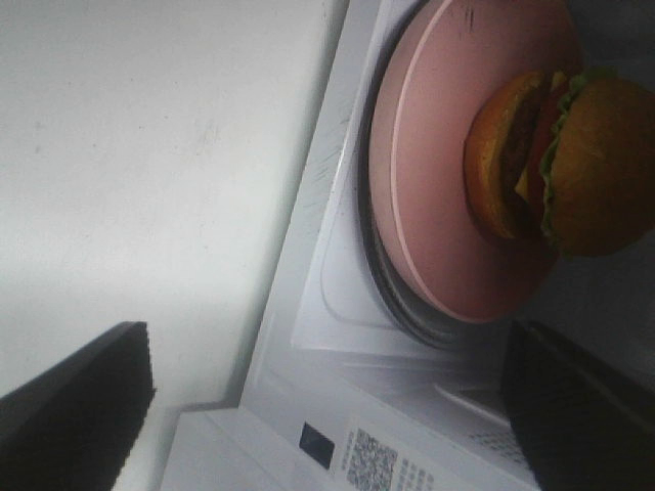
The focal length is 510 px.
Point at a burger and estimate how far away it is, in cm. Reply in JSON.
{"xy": [560, 145], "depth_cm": 27.5}
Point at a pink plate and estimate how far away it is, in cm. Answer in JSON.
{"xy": [461, 48], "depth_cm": 30.2}
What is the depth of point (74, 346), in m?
0.242
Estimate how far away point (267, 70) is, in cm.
28.6
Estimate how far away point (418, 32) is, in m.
0.244
